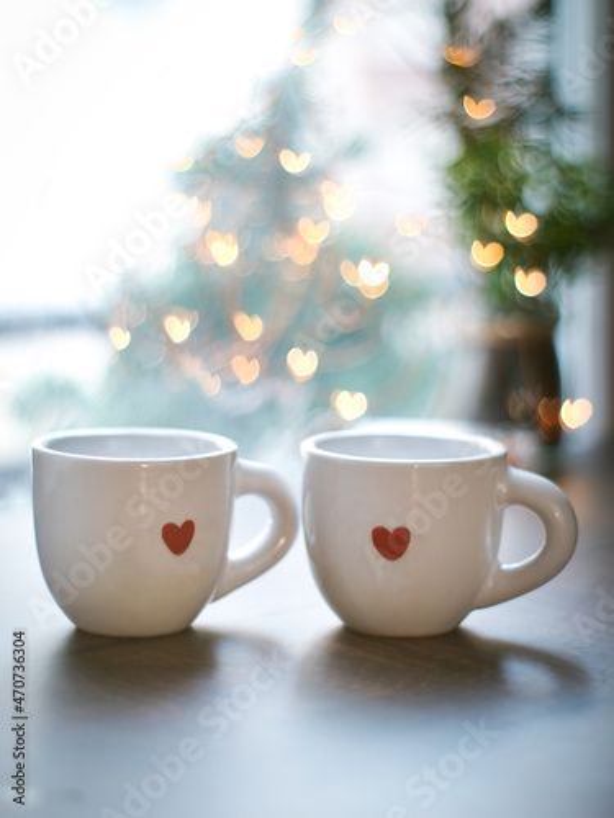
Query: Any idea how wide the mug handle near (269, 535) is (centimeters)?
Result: 3.2 cm
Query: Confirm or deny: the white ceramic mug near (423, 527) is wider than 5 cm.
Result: Yes
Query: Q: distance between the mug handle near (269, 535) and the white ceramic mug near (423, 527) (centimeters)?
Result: 8.0 cm
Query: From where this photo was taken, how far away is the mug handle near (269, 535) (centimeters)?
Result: 74.9 cm
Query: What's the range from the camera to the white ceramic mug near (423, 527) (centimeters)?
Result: 70.2 cm
